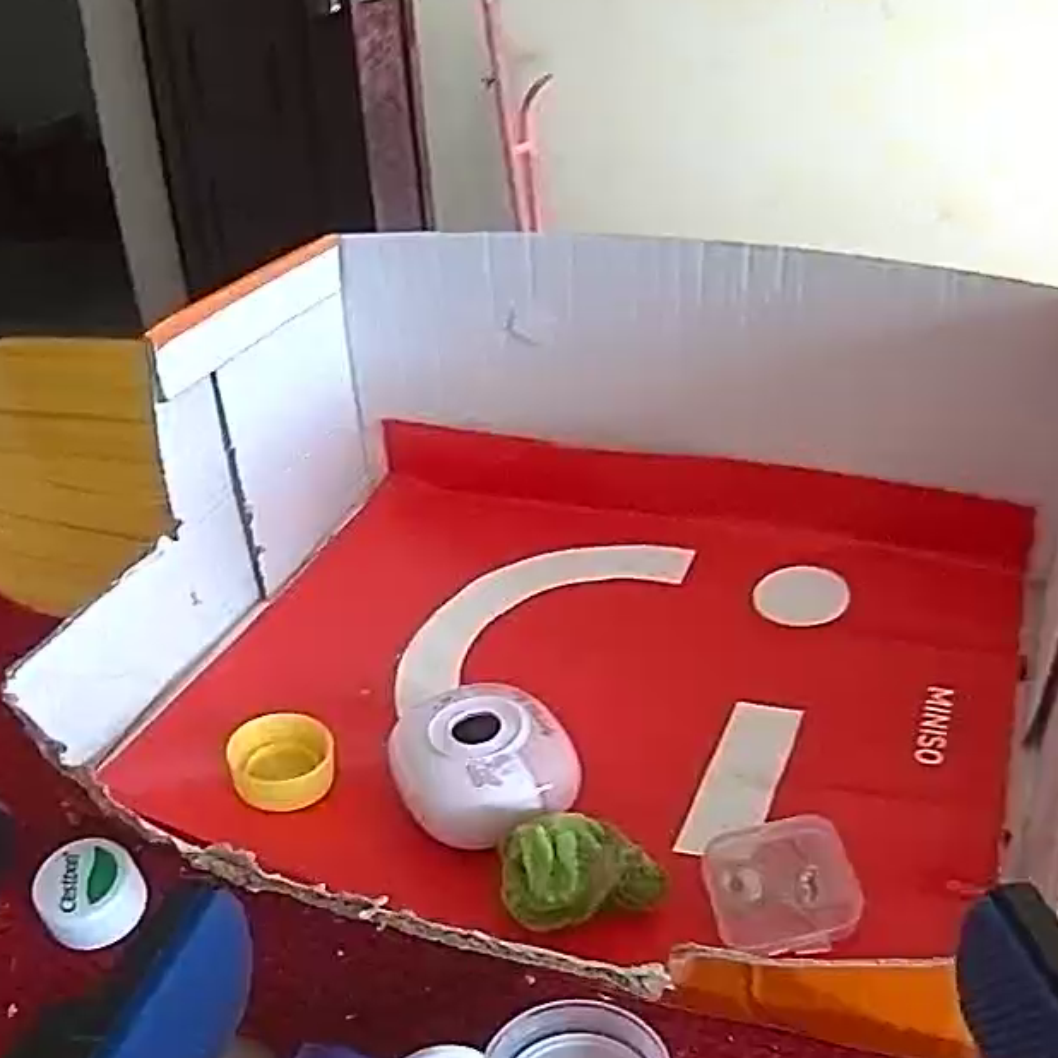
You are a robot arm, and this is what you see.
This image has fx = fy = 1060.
right or left: where does the green pom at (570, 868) have to go to get to the yellow cap at (285, 760)?
A) right B) left
B) left
For the cardboard box at (380, 428), the stationary target, which direction must the green pom be moved horizontally in the image?
A) left B) right
A) left
With the cardboard box at (380, 428) as the fixed target, is the green pom moved down or up in the image?
A) up B) down
A) up
Can you confirm whether the green pom is narrower than 2 centimetres?
A) Yes B) No
B) No
